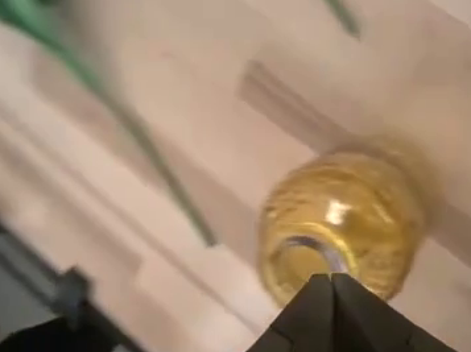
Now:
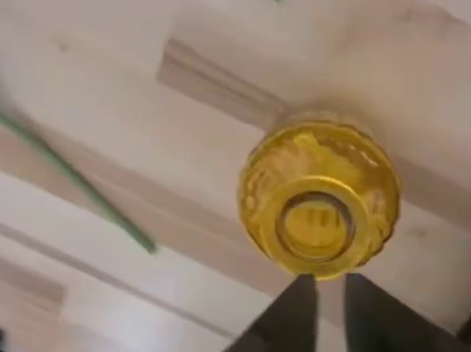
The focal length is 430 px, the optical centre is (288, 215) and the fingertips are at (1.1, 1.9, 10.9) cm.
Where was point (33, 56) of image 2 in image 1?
[146, 62]
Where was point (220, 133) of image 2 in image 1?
[283, 152]
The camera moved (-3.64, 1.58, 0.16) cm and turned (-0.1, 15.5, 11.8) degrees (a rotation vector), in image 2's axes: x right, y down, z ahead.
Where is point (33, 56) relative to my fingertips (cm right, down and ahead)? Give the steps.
Same point in image 1: (146, 62)
Lens distortion: small
Without the rotation = (146, 62) rotated by (0.1, -15.5, -11.8) degrees = (-34, 88)
Parallax in x = -34 - 33 = -67 px
Pixels from centre = -34 - 288 = -322 px
Depth = (focal length · move right - pixels from centre · move ahead) / parallax = (430 · (-3.64) - (-322) · 0.16) / (-67) = (-1565.2 - (-51.52)) / (-67) = -1513.68 / (-67) = 22.6 cm
Right of the camera ≈ -13.5 cm
Down from the camera ≈ -8.5 cm
From the fingertips = (right, down, depth) - fingertips = (-13.5, -8.5, 22.6) - (1.1, 1.9, 10.9) = (-14.6, -10.4, 11.7) cm
Between the fingers? no
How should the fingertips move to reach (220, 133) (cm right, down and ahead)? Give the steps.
Same point in image 1: (283, 152)
Lens distortion: small
Without the rotation = (283, 152) rotated by (0.1, -15.5, -11.8) degrees = (150, 163)
Parallax in x = 150 - 220 = -70 px
Pixels from centre = 150 - 288 = -138 px
Depth = (focal length · move right - pixels from centre · move ahead) / parallax = (430 · (-3.64) - (-138) · 0.16) / (-70) = (-1565.2 - (-22.08)) / (-70) = -1543.12 / (-70) = 22.0 cm
Right of the camera = (x - centre x) · depth / focal length = (220 - 288) · 22.0 / 430 = -3.5 cm
Down from the camera = (y - centre y) · depth / focal length = (133 - 215) · 22.0 / 430 = -4.2 cm
From the fingertips = (right, down, depth) - fingertips = (-3.5, -4.2, 22.0) - (1.1, 1.9, 10.9) = (-4.6, -6.1, 11.1) cm
Between the fingers? no
